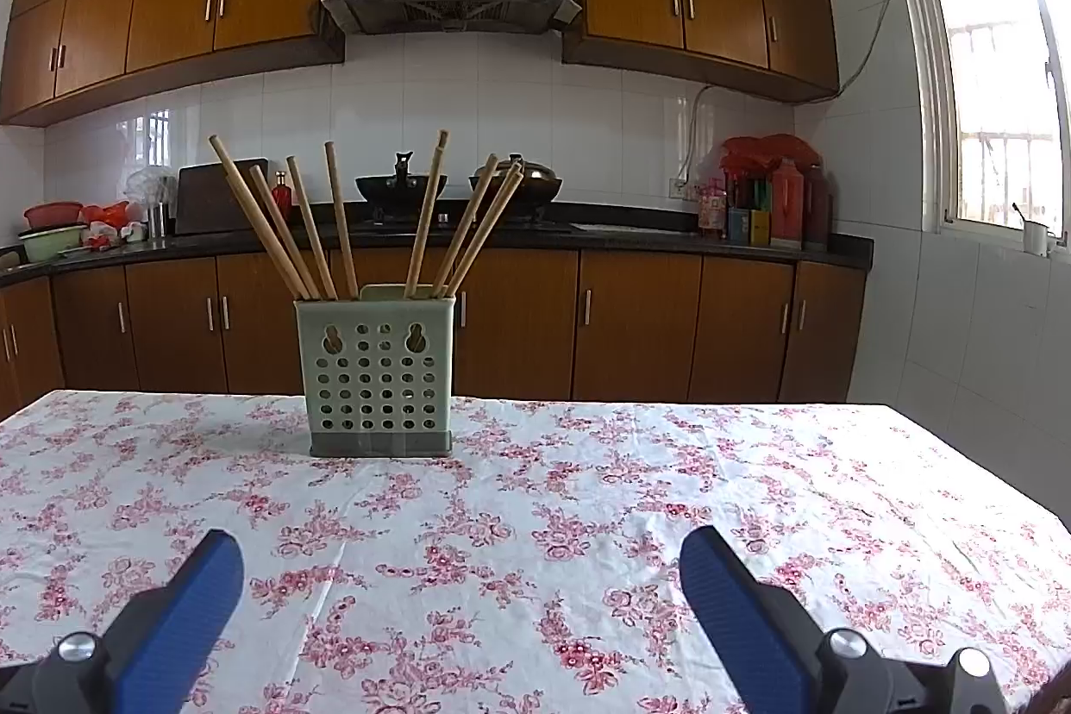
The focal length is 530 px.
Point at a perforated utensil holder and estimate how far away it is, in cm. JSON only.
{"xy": [376, 357], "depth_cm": 43.6}
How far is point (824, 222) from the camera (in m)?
1.677
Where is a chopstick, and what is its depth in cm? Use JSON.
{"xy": [429, 201], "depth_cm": 36.9}
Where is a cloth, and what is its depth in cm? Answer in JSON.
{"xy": [462, 699], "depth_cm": 22.3}
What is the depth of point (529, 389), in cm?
168.0
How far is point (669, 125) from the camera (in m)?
1.908
